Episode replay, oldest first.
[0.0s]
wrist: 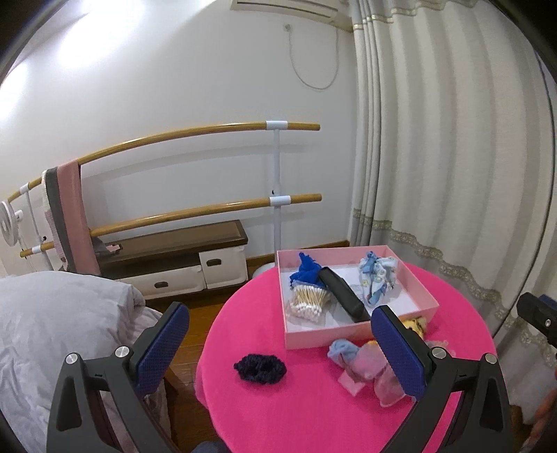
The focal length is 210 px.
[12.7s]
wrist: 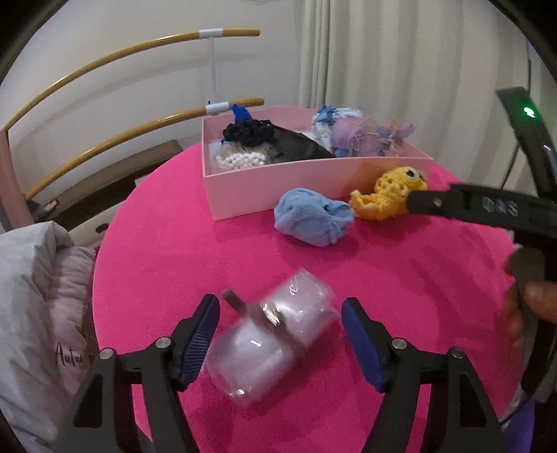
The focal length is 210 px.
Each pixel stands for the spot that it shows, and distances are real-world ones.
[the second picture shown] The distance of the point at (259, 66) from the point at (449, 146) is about 52.3 inches.
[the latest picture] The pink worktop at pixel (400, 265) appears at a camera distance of 6.4 inches.
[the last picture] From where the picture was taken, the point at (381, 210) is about 7.0 inches away.
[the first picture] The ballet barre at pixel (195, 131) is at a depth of 40.4 inches.
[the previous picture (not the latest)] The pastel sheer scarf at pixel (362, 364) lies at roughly 9.1 inches from the camera.
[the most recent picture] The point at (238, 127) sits 9.6 inches from the camera.
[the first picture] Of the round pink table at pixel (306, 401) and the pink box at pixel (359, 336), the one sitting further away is the pink box.
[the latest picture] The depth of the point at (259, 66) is 46.1 inches.
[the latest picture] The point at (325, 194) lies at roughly 8.1 inches from the camera.
